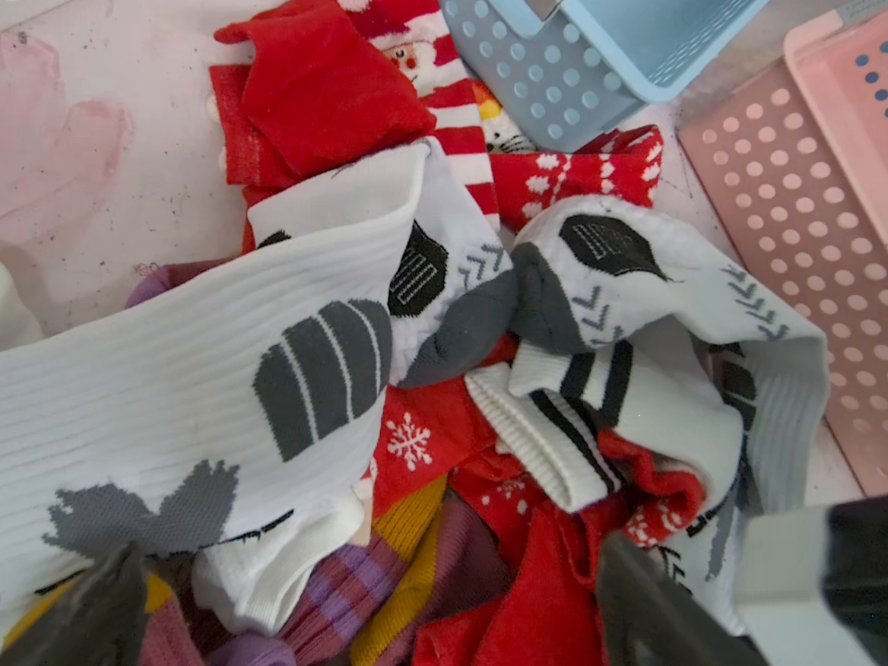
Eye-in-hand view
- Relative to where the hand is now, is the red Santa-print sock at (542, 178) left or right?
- right
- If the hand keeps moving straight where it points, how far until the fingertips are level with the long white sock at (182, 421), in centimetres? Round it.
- about 7 centimetres
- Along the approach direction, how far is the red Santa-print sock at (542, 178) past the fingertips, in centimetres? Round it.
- about 22 centimetres
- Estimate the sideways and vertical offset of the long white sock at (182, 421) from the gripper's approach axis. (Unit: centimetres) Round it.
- 6 centimetres to the left and 3 centimetres down
